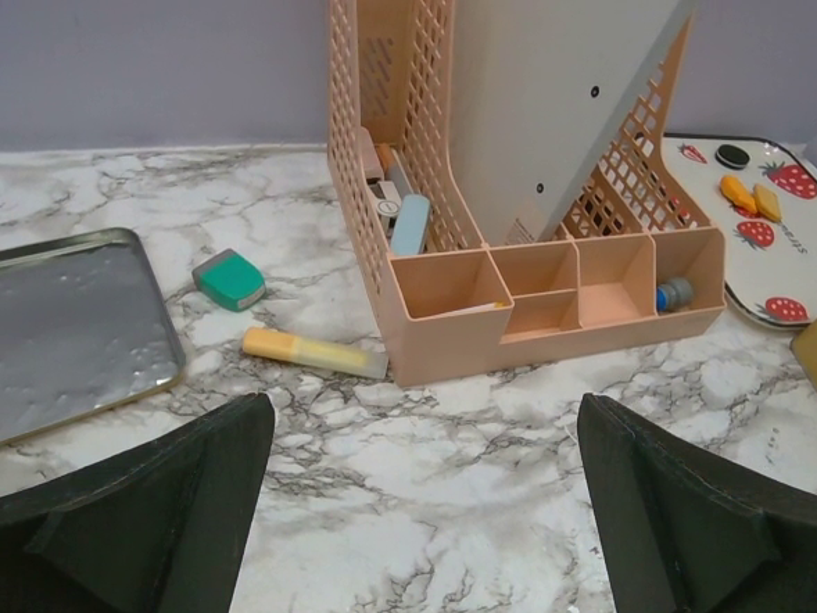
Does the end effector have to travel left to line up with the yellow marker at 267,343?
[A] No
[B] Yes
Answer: [B]
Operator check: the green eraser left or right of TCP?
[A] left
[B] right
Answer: [A]
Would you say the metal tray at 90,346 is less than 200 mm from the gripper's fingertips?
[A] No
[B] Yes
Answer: [A]
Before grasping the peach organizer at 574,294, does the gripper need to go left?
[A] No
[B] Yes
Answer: [A]
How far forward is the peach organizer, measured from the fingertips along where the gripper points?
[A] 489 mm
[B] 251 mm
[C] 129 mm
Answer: [B]
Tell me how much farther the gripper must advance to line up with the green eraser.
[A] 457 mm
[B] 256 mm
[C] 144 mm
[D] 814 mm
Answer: [B]
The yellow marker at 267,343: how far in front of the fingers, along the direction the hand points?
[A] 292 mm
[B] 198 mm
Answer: [B]
